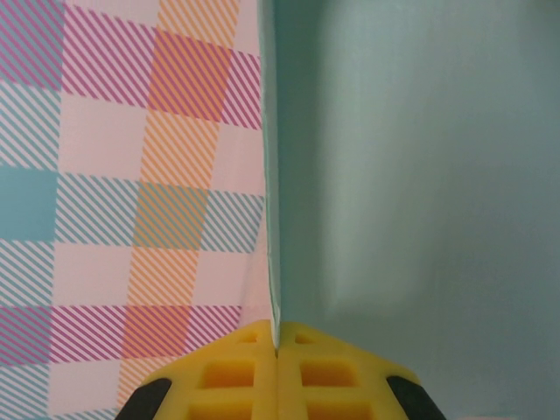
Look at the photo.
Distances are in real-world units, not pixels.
Input: Please determine how far apart point (203,165) and point (49,303) are.
Output: 26.2 cm
Input: Give the 3D distance separating point (84,266) and point (104,359).
Output: 14.7 cm
Input: how far away is point (52,201) from the camera in this shot
Output: 39.8 cm
